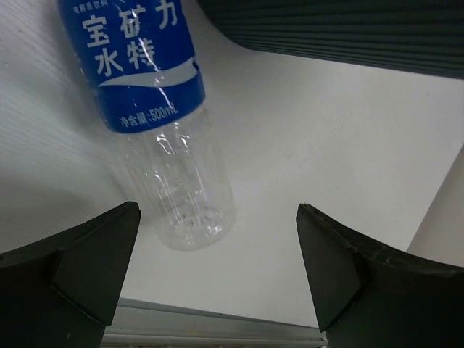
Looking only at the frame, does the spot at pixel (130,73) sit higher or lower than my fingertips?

Higher

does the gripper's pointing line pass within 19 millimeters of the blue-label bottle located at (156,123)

No

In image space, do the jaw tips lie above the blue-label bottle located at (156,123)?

No

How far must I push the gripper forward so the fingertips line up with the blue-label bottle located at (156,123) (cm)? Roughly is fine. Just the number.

4

